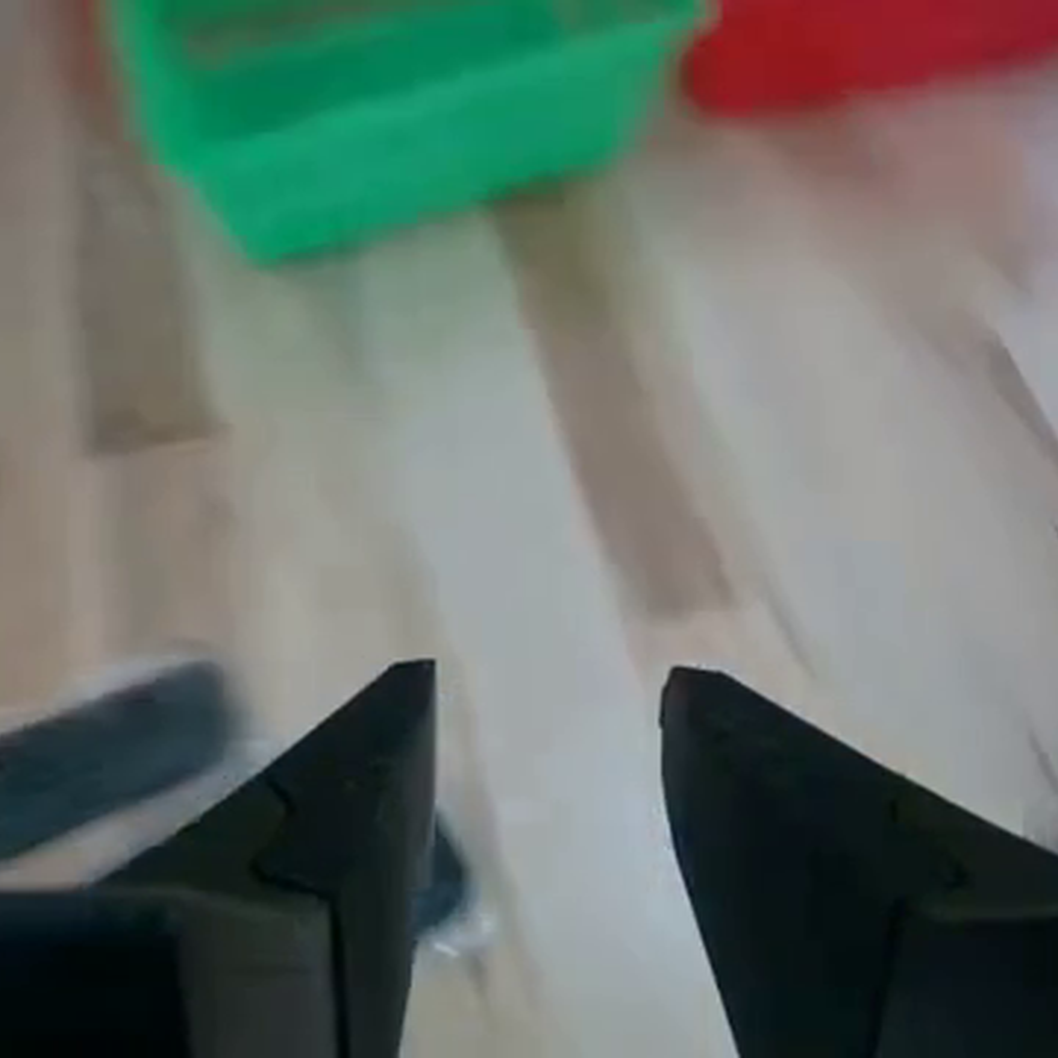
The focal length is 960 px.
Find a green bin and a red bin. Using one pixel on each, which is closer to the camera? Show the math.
Green bin: pixel (345, 116), depth ≈ 25.2 cm
Red bin: pixel (789, 54), depth ≈ 28.8 cm
Compare the depths: 25.2 < 28.8
Closer: green bin
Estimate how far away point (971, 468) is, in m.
0.26
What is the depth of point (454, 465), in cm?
26.3
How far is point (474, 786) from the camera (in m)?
0.23
